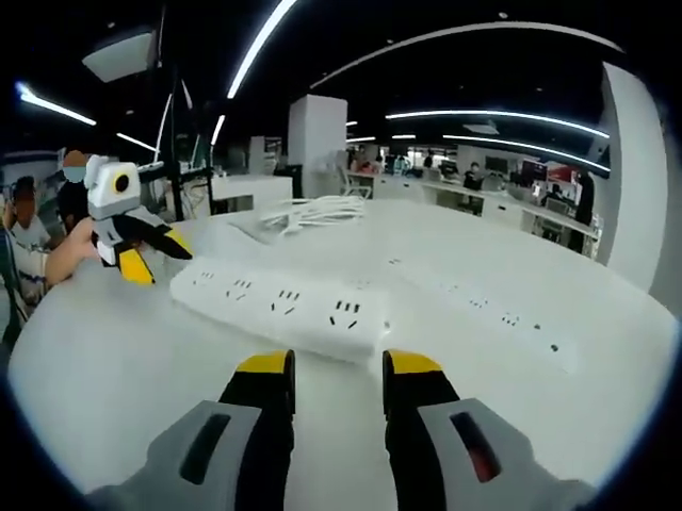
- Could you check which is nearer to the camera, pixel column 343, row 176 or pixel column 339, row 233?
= pixel column 339, row 233
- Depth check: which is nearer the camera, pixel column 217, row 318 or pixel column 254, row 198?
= pixel column 217, row 318
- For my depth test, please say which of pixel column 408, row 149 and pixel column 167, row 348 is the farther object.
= pixel column 408, row 149
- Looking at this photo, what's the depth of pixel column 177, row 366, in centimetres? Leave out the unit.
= 11.4
